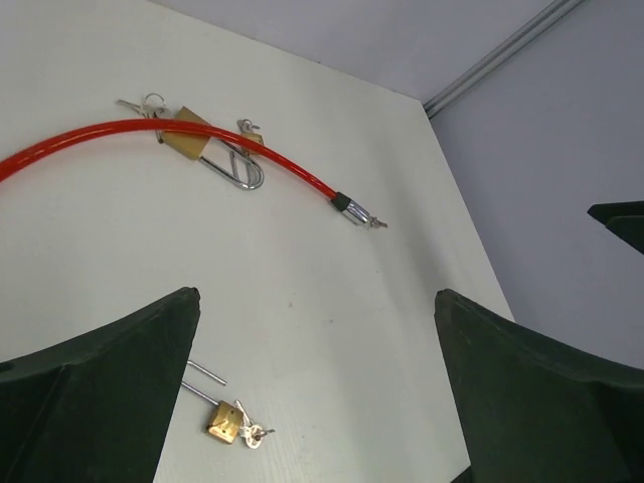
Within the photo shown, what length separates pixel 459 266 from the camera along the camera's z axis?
2.412 ft

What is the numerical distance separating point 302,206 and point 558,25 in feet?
2.18

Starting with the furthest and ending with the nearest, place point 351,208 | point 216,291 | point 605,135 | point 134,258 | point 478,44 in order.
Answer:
1. point 478,44
2. point 605,135
3. point 351,208
4. point 216,291
5. point 134,258

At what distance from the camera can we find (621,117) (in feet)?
2.29

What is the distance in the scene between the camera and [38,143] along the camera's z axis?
34.4cm

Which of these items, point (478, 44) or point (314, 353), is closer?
point (314, 353)

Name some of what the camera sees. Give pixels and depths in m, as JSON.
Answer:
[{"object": "keyed padlock", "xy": [226, 421], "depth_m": 0.352}]

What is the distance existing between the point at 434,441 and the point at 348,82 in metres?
0.63

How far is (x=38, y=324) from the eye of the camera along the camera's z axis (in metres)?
0.30

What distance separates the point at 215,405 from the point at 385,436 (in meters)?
0.22

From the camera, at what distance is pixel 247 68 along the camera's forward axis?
581 millimetres

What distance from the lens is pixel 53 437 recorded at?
0.07 meters

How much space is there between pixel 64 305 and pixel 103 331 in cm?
27.1

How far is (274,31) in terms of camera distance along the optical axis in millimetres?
616

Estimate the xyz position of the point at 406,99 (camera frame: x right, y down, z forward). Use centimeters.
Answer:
(18.5, -33.6, 88.4)

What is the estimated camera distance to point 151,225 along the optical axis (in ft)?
1.29

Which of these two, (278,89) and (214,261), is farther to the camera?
(278,89)

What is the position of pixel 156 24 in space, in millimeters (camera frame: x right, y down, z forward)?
(-219, -290, 504)
